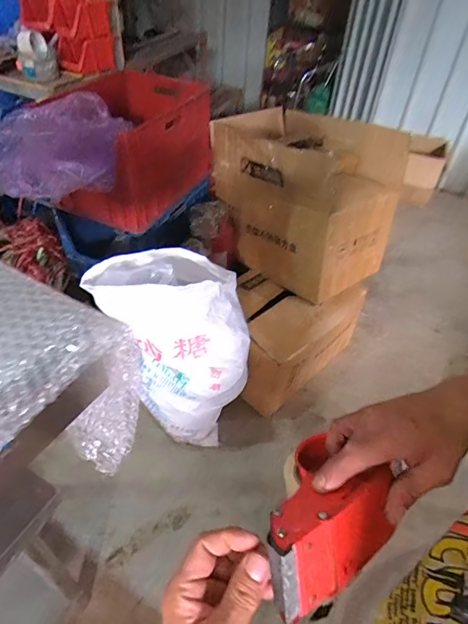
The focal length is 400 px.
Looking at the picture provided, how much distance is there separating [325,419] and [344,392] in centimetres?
14.4

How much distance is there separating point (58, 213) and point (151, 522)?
43.96 inches

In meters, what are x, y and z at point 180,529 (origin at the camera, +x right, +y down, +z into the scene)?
(-0.170, 0.695, 1.295)

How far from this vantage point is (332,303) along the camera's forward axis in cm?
161.2

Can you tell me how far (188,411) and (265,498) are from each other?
0.411 meters

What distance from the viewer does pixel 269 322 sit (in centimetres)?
138.9

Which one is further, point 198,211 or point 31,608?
point 198,211

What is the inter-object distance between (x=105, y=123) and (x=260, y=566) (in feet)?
4.489

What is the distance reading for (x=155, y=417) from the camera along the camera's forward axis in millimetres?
1480

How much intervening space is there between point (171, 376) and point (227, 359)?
19.7 centimetres

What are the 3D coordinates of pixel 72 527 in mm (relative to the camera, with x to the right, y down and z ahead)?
(-504, 673, 1261)

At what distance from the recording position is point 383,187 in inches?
60.71

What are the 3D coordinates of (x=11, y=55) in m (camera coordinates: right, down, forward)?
(-0.727, -0.838, 1.323)

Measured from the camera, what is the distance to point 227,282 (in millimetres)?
1157

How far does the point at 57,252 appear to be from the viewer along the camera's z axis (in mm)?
1615

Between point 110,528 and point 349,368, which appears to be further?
point 349,368

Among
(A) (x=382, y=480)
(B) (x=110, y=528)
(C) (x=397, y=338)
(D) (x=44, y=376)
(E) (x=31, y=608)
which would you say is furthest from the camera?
(C) (x=397, y=338)

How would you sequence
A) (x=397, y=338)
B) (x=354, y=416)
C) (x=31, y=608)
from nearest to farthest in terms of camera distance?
(x=354, y=416)
(x=31, y=608)
(x=397, y=338)

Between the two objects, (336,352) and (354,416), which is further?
(336,352)

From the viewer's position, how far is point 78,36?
52.60 inches

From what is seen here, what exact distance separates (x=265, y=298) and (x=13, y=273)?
1.216 m

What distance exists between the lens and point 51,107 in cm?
110.4

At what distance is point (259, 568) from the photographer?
0.304 metres
